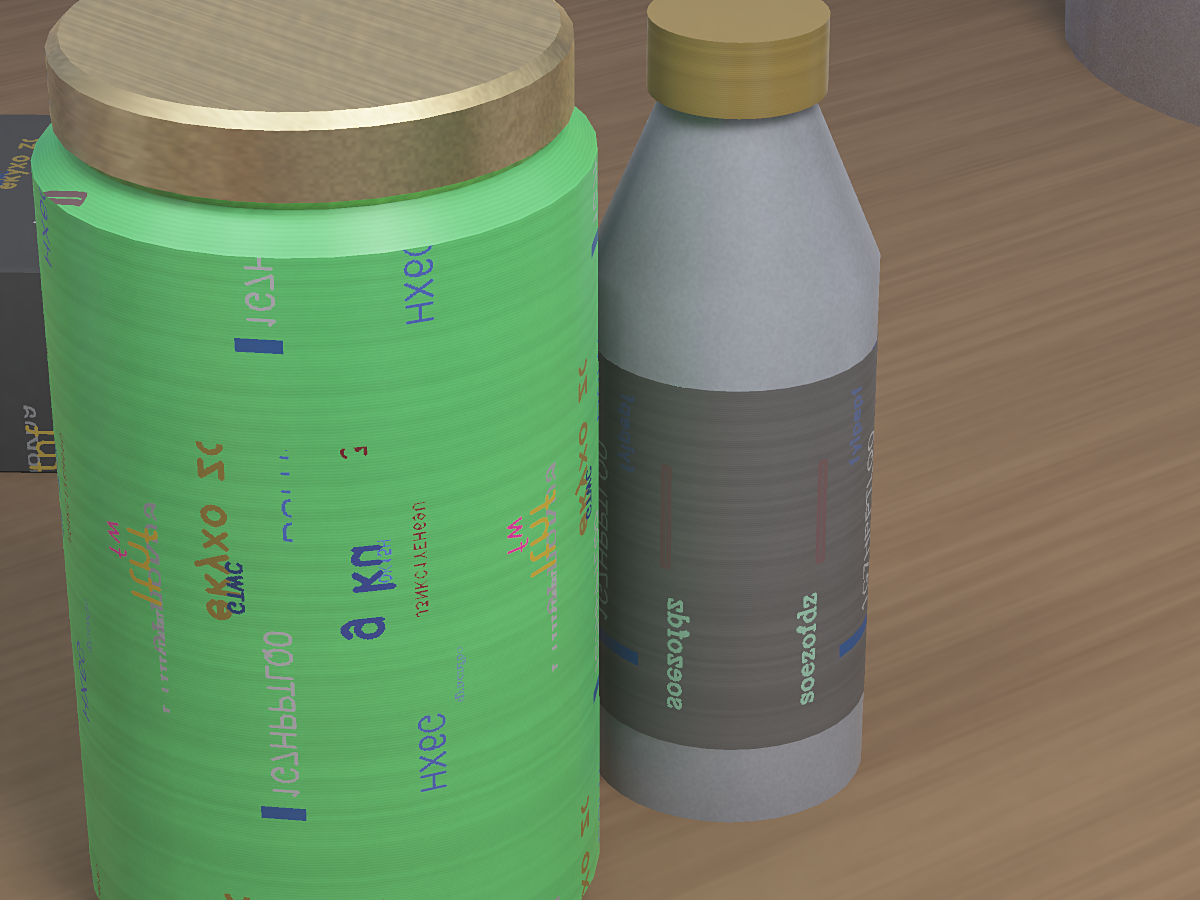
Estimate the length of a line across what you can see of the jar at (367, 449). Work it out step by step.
True size ≈ 8.4 cm
Opposite edges: (55, 450), (598, 449)
Apparent size = √((598 − 55)² + (450 − 449)²) = 543 px
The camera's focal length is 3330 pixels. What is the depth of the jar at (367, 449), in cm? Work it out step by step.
Depth = focal length × true size ÷ apparent size = 3330 × 8.4 ÷ 543 = 51.5 cm
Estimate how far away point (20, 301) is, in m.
0.688
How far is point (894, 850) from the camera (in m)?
0.578
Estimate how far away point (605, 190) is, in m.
0.847
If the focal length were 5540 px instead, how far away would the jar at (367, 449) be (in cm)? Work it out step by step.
Depth = focal length × true size ÷ apparent size = 5540 × 8.4 ÷ 543 = 85.7 cm
